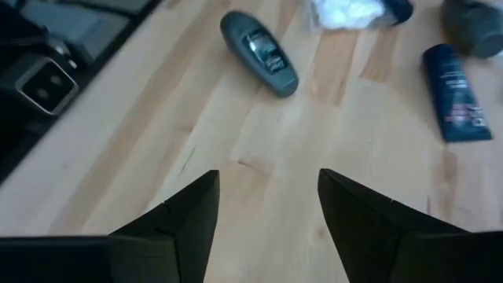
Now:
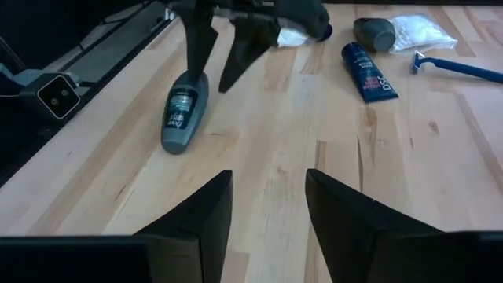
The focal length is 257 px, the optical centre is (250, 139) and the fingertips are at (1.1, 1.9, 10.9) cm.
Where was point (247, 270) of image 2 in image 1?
out of view
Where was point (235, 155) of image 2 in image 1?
[267, 200]
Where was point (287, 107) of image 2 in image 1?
[338, 131]
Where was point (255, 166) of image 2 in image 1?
[290, 222]
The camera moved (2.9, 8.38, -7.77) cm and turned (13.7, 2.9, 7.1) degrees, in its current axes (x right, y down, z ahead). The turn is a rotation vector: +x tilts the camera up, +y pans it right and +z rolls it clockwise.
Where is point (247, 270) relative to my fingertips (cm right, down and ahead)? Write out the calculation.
In image 1: out of view, so can't triangulate
Depth by eye: about 19.7 cm
Right of the camera = (x - centre x) * depth / focal length = (247 - 250) * 19.7 / 257 = -0.2 cm
Down from the camera = (y - centre y) * depth / focal length = (270 - 139) * 19.7 / 257 = 10.0 cm
Offset = (right, down, depth) - fingertips = (-0.2, 10.0, 19.7) - (1.1, 1.9, 10.9) = (-1.3, 8.1, 8.8) cm
Between the fingers? no
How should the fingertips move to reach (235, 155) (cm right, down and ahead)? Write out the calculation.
In image 1: (267, 200)
Lens distortion: small
Without the rotation = (267, 200) rotated by (-13.7, -2.9, -7.1) degrees = (267, 268)
Shift in y = 268 - 155 = 113 px
Pixels from centre = 268 - 139 = 129 px
Depth = (focal length * move down - pixels from centre * move ahead) / shift = (257 * 8.38 - 129 * (-7.77)) / 113 = (2153.66 - (-1002.33)) / 113 = 3155.99 / 113 = 27.9 cm
Right of the camera = (x - centre x) * depth / focal length = (235 - 250) * 27.9 / 257 = -1.6 cm
Down from the camera = (y - centre y) * depth / focal length = (155 - 139) * 27.9 / 257 = 1.7 cm
Offset = (right, down, depth) - fingertips = (-1.6, 1.7, 27.9) - (1.1, 1.9, 10.9) = (-2.7, -0.2, 17.0) cm
Between the fingers? no
